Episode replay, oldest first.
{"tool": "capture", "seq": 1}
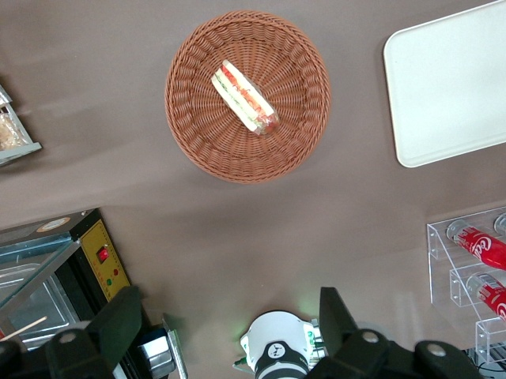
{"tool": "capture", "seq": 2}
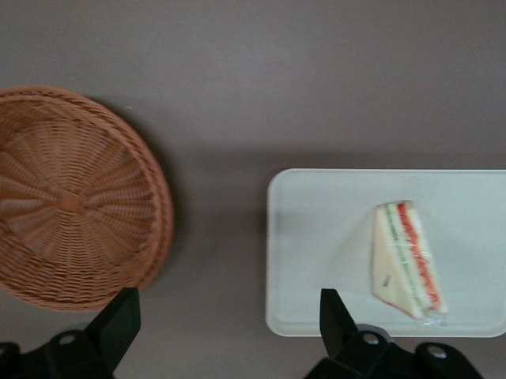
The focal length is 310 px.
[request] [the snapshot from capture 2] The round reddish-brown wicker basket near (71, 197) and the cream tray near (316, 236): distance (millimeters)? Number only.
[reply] 344
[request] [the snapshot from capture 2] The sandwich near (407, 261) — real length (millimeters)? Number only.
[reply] 146
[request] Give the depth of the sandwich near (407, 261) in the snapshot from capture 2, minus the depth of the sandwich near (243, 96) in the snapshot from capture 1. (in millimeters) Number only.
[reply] -120
